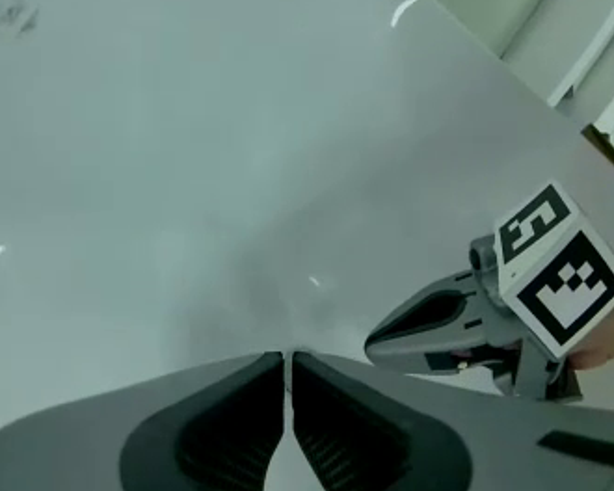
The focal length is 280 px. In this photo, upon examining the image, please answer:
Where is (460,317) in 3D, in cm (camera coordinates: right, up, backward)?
(11.3, -5.5, -19.7)

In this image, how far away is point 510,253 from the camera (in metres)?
0.169

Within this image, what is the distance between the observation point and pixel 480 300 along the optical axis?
196 millimetres

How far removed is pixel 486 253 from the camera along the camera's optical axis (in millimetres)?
198

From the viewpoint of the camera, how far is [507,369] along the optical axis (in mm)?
188

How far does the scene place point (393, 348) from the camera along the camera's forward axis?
8.42 inches

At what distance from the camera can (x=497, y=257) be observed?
17.9cm

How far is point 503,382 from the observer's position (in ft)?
0.625

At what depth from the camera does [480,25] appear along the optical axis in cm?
56.8

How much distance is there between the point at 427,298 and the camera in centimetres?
23.1

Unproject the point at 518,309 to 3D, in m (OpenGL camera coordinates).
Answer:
(0.124, -0.040, -0.147)
